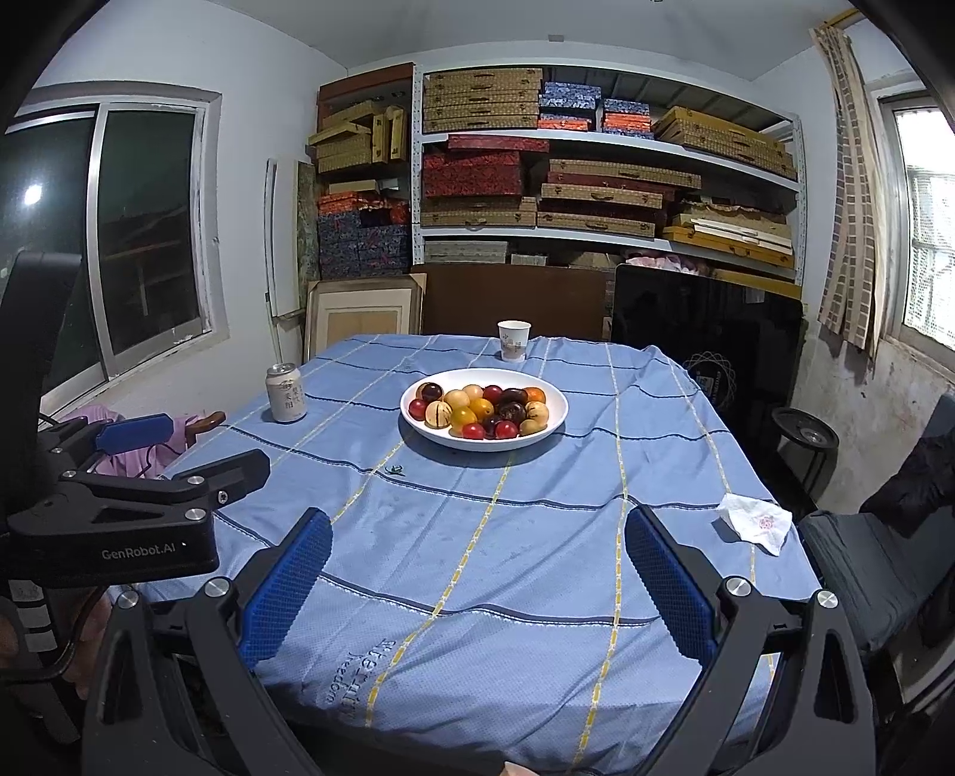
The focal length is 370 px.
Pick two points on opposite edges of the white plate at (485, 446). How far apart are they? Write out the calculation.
Actual size ≈ 25.6 cm
Opposite edges: (400, 410), (567, 410)
Size in the image = 567 − 400 = 167 px
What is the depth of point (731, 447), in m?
0.465
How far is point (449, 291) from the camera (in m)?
1.653
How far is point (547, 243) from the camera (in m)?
1.579
